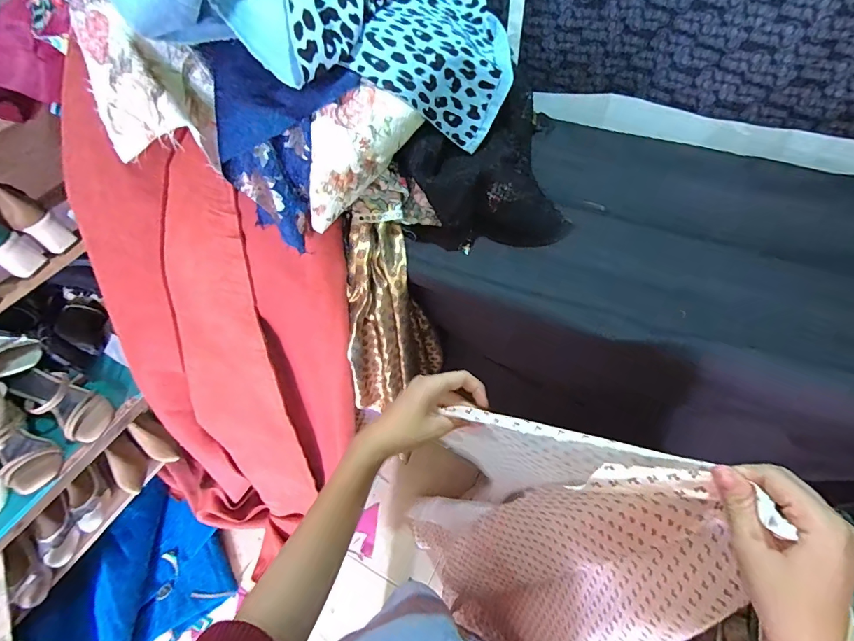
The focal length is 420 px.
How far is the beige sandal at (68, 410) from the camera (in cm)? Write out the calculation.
Edge pixels: (9, 378), (106, 429)
Physical span ≈ 20.9 cm
Span in the image = √((106 - 9)² + (429 - 378)²) = 110 px
Depth = focal length × physical span / span in the image = 420 × 20.9 / 110 = 79.8 cm
